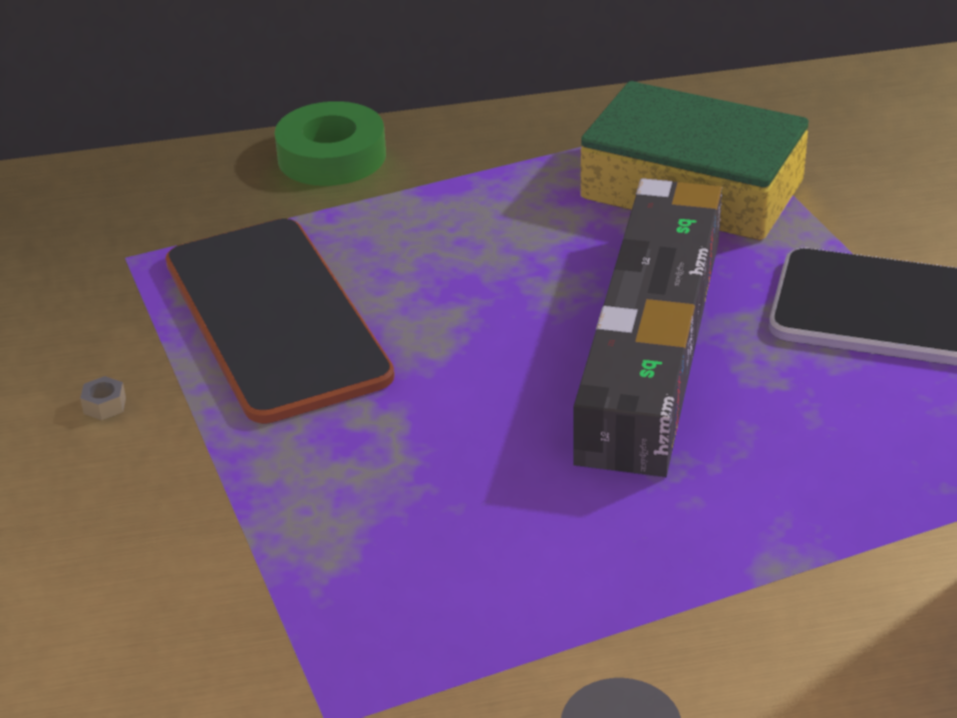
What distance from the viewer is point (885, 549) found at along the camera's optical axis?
76.8 centimetres

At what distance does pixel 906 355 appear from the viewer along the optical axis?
0.870 metres

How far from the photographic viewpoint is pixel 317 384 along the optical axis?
85.9 centimetres

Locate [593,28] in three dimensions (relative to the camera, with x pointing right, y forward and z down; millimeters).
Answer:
(85, 1298, -245)

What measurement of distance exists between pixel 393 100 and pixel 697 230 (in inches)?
17.97

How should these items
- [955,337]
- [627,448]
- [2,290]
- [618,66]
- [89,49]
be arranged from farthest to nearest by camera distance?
[618,66], [89,49], [2,290], [955,337], [627,448]

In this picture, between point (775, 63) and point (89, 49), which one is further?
point (775, 63)

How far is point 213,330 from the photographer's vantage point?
2.942 feet

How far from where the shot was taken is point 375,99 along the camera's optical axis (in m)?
1.300

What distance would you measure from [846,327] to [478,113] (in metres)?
0.302

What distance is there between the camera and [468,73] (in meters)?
1.301

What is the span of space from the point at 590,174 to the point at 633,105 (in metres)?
0.051

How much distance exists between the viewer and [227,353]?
34.69 inches

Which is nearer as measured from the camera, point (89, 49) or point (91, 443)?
point (91, 443)

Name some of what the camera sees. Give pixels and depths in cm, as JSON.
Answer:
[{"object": "nut", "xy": [103, 398], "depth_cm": 85.3}]

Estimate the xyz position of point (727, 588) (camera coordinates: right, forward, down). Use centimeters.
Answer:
(10.7, 75.3, 9.9)

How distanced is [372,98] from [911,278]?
1.690ft

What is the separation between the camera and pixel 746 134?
0.969 m
